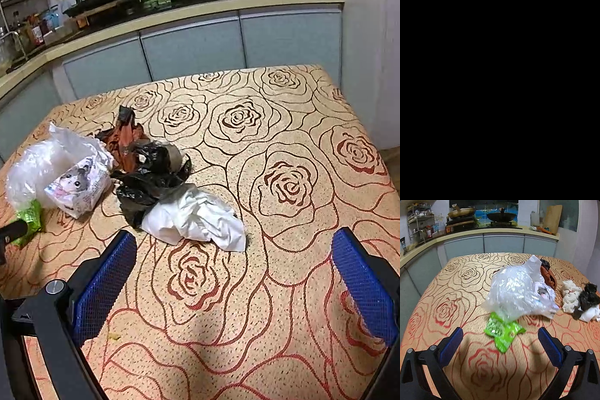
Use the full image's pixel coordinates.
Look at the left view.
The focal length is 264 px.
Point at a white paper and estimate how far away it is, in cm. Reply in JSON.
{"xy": [194, 215], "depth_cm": 20.7}
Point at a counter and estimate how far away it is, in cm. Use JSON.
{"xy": [194, 10], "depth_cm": 78.5}
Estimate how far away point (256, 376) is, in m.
0.13
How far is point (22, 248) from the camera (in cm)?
23.0
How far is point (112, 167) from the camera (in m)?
0.30
